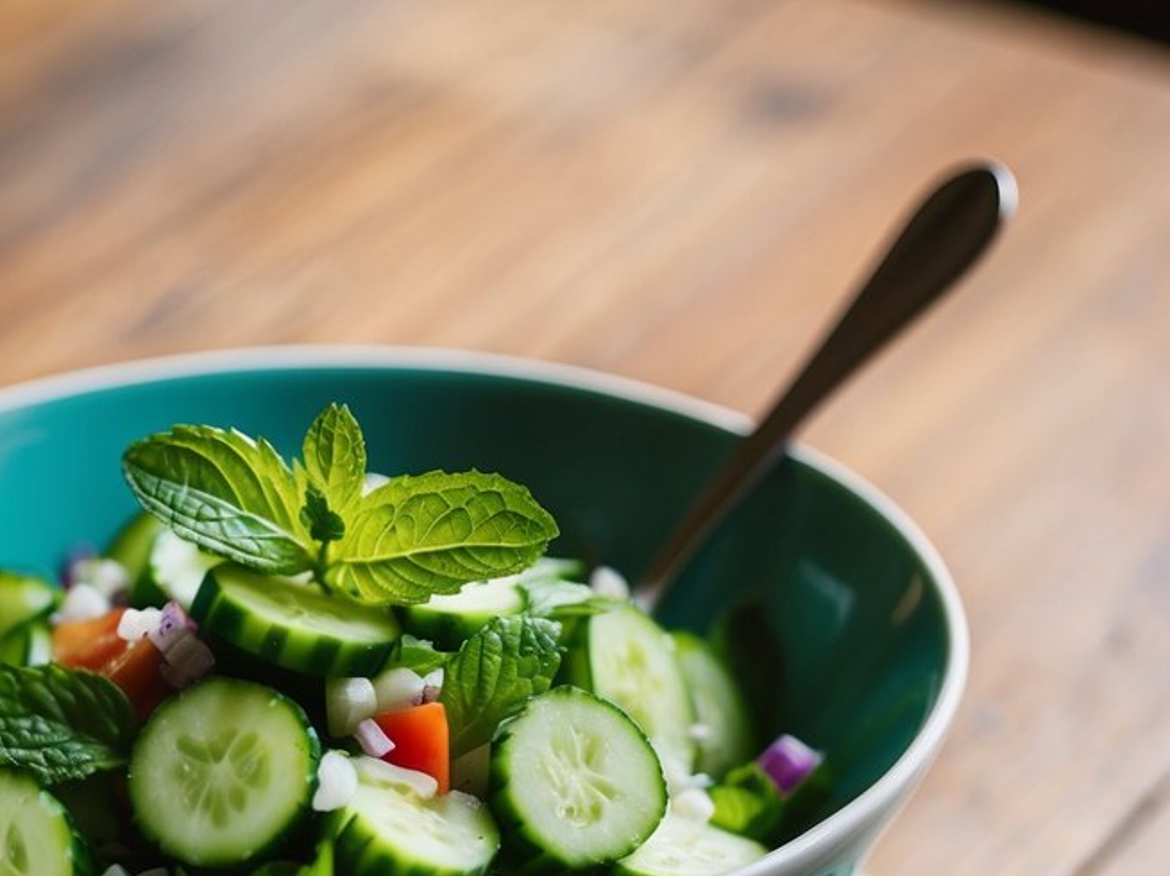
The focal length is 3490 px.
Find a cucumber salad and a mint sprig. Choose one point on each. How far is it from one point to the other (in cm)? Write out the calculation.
Cucumber salad: pixel (301, 717), depth ≈ 54.7 cm
Mint sprig: pixel (339, 508), depth ≈ 57.7 cm
Gap across the image ≈ 3.5 cm
Depth gap = 57.7 − 54.7 = 3.0 cm
Straight-line distance = √(gap across the image² + depth gap²) = √(3.5² + 3.0²) = 4.6 cm
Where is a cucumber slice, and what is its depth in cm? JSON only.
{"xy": [294, 623], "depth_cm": 55.8}
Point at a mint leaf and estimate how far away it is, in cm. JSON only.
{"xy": [33, 717], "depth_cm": 55.5}
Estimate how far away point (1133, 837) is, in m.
0.670
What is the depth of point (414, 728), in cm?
55.8
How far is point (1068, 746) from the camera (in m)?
0.697
